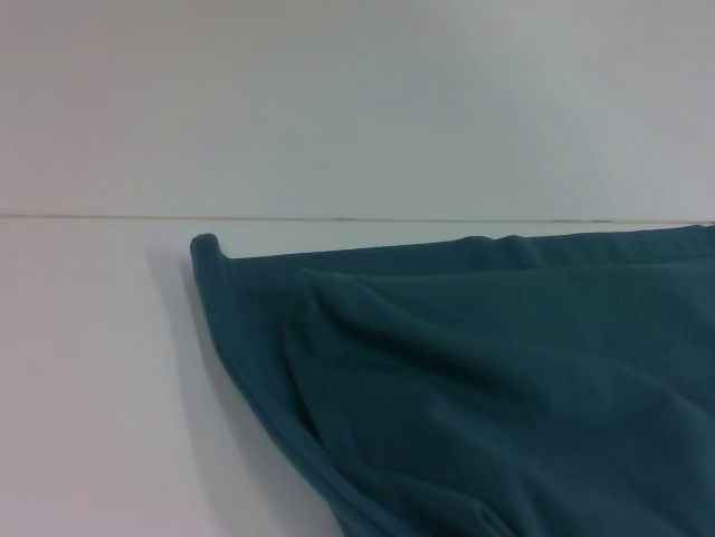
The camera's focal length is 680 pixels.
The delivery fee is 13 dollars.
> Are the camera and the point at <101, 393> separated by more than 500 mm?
No.
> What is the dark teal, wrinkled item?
A piece of cloth
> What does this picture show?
A dark teal piece of fabric lies loosely folded on a plain white surface with a thin seam running across it.
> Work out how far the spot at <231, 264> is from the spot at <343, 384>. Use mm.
Approximately 82 mm.
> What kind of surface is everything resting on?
A plain white surface
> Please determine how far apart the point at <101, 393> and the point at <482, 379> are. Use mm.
Approximately 157 mm.
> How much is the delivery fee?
The delivery fee is 13 dollars.
